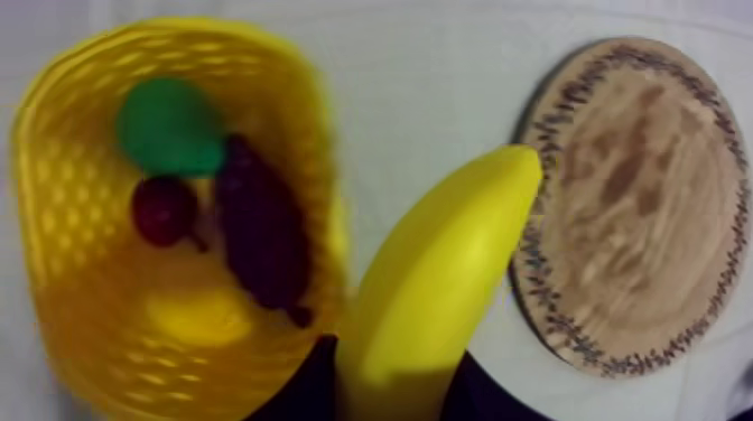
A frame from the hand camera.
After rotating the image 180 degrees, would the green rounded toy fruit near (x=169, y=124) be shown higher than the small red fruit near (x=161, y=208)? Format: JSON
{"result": "no"}
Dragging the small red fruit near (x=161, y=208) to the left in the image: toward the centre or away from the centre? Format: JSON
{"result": "away from the centre"}
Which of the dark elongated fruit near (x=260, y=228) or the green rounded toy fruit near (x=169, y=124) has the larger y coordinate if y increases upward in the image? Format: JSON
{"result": "the green rounded toy fruit"}
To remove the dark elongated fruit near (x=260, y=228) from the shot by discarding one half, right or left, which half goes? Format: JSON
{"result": "left"}
